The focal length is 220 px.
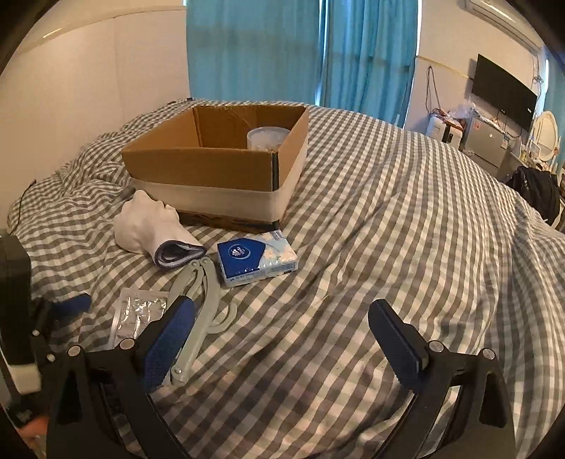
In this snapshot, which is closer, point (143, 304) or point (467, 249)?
point (143, 304)

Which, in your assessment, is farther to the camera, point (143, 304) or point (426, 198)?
point (426, 198)

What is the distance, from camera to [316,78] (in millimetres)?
1683

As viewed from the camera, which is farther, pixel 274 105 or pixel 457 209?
pixel 274 105

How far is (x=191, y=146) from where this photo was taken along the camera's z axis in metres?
0.344

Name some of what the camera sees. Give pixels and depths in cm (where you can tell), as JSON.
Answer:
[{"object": "silver foil packet", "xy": [138, 314], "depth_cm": 16.2}, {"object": "blue tissue pack", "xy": [256, 258], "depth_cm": 19.4}, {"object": "wall TV", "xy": [505, 92]}, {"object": "clear plastic cup", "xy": [267, 138]}, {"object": "white glove", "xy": [148, 222], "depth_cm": 19.4}, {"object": "grey-and-white checked duvet", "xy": [388, 230], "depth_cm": 22.3}]

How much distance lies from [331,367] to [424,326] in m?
0.094

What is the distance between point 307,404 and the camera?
0.116 m

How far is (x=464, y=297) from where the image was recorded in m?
0.160

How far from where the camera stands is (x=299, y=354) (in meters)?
0.149

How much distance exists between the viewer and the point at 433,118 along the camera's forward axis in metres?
1.176

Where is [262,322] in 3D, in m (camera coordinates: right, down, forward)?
(-0.016, 0.071, 0.173)

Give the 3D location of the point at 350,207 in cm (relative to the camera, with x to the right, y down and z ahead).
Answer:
(8.3, -3.6, 25.3)

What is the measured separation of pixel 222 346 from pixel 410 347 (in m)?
0.142

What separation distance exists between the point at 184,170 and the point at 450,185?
1.294ft

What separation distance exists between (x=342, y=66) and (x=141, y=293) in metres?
2.284

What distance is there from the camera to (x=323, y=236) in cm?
22.7

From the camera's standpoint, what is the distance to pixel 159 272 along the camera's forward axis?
0.196 m
